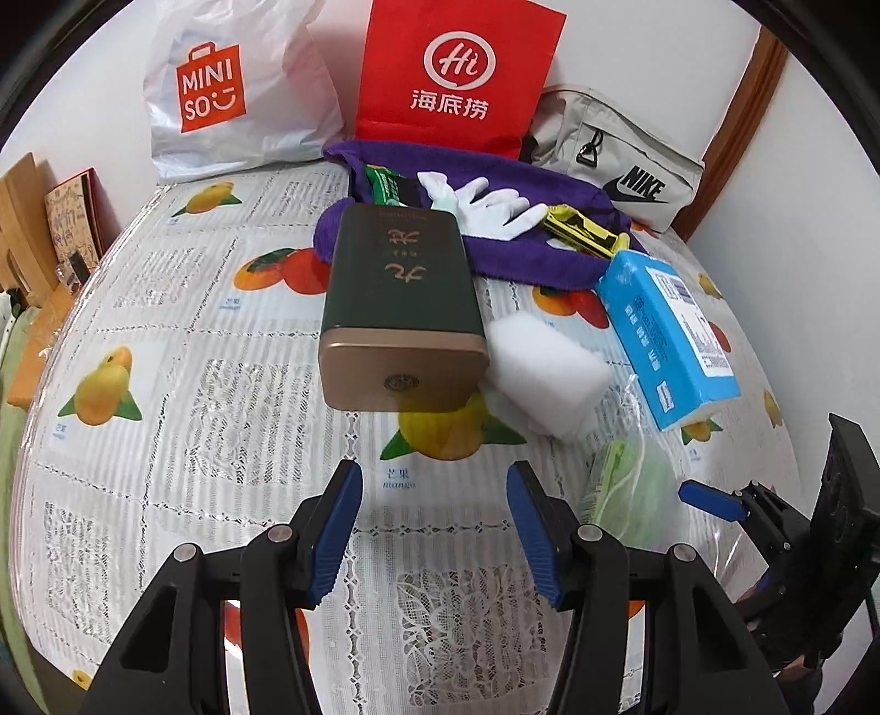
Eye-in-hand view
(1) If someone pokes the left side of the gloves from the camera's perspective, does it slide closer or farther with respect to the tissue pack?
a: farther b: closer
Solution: b
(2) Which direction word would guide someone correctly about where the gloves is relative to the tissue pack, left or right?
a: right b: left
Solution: b
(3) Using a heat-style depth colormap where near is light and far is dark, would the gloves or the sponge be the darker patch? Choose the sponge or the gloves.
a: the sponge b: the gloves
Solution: b
